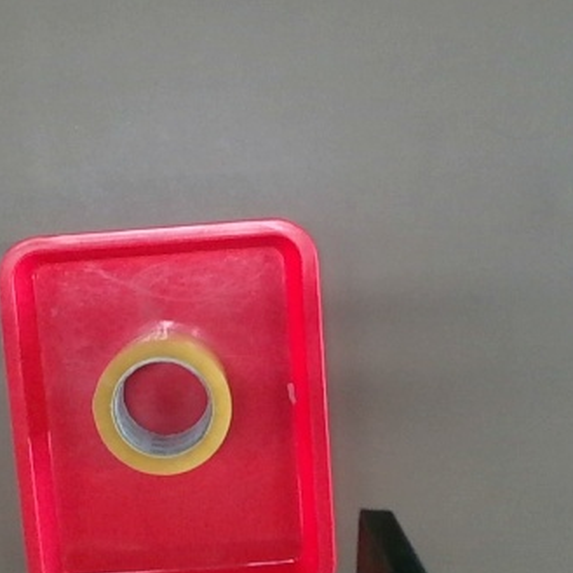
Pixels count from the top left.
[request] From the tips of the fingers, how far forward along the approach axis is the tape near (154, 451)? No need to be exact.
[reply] Close to 38 cm.
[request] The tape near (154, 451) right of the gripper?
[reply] no
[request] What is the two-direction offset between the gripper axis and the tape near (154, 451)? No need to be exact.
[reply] It's 3 cm left and 13 cm down in the gripper's frame.
